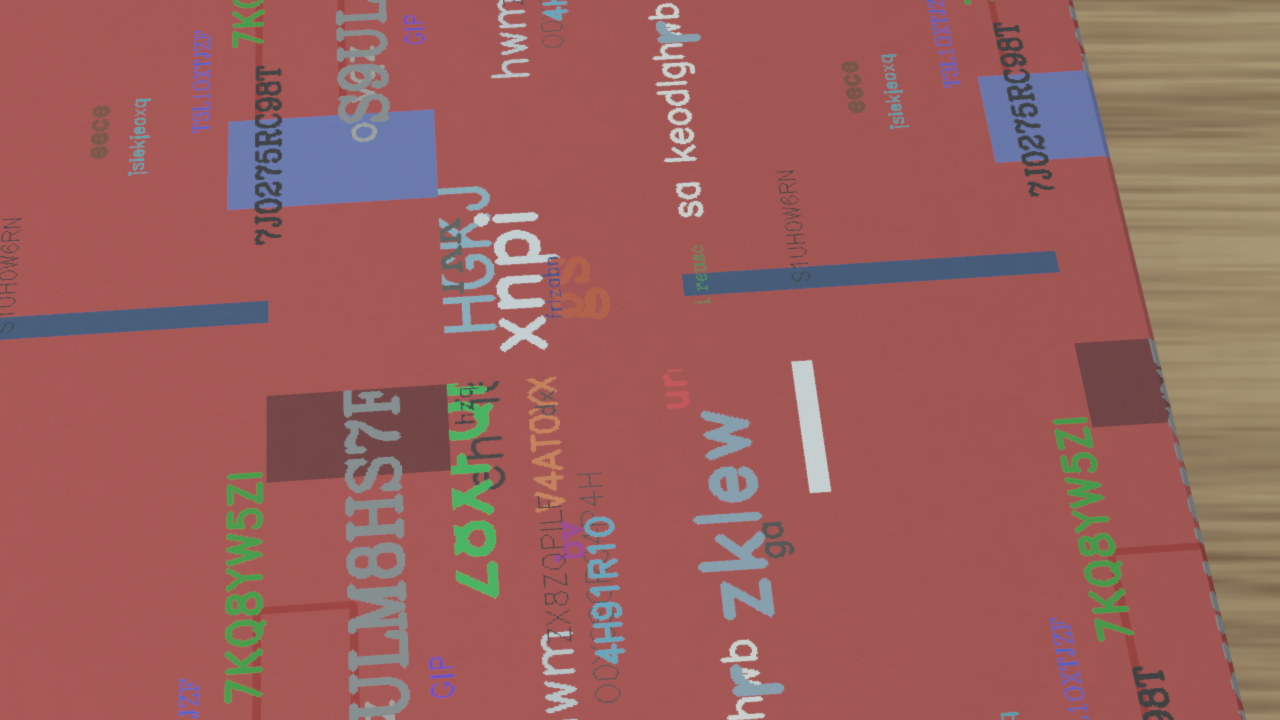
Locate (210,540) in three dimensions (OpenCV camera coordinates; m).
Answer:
(-0.051, 0.022, 0.314)

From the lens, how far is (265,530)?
31.5 cm

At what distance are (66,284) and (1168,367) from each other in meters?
0.17

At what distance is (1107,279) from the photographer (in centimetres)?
33.7

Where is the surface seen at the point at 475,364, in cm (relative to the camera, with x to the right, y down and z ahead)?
(-2.1, 0.1, 32.9)

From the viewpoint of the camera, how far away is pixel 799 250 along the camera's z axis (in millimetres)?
340

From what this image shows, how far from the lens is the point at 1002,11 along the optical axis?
1.195 ft

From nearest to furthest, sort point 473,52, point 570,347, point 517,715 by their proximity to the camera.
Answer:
1. point 517,715
2. point 570,347
3. point 473,52

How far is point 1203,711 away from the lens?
11.85 inches

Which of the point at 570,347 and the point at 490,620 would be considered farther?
the point at 570,347

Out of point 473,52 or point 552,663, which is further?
point 473,52

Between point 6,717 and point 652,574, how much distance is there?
3.00 inches

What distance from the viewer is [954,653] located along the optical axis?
0.30 m

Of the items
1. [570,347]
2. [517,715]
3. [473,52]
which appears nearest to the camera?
[517,715]

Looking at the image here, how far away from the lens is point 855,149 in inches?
13.77

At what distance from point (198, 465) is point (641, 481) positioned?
0.05 meters

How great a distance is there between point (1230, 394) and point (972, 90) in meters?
0.07

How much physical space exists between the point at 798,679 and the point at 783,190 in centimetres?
7.3

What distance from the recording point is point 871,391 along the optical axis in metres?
0.33

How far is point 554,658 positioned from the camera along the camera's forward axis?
1.000 feet

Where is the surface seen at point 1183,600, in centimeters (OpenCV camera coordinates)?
(6.4, 2.8, 31.0)

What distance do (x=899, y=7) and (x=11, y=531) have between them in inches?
5.52
